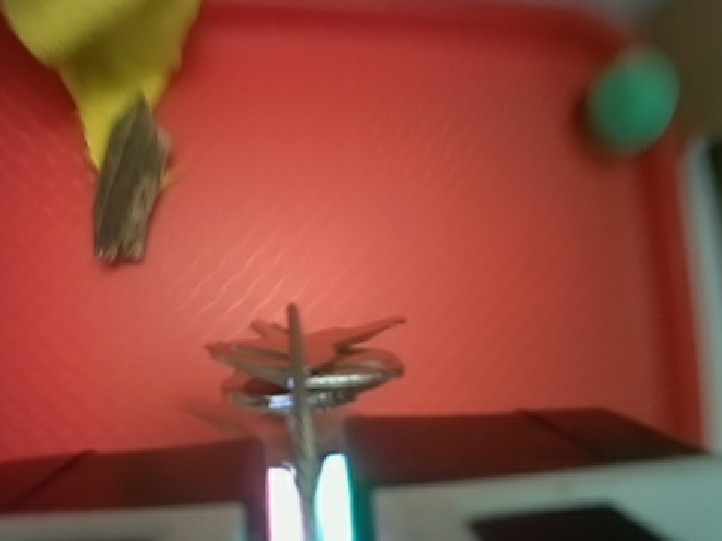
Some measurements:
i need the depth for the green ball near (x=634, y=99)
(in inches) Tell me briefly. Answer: The distance from the camera to the green ball near (x=634, y=99) is 9.0 inches.
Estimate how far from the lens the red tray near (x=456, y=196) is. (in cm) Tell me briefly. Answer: The red tray near (x=456, y=196) is at a depth of 24.2 centimetres.
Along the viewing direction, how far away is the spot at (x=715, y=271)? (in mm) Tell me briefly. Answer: Seen from the camera, the spot at (x=715, y=271) lies at a depth of 260 millimetres.
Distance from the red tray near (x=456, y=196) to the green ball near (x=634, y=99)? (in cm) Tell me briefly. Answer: Between the green ball near (x=634, y=99) and the red tray near (x=456, y=196), the distance is 8.8 centimetres.
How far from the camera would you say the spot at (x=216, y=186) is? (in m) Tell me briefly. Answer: From where the picture was taken, the spot at (x=216, y=186) is about 0.212 metres away.
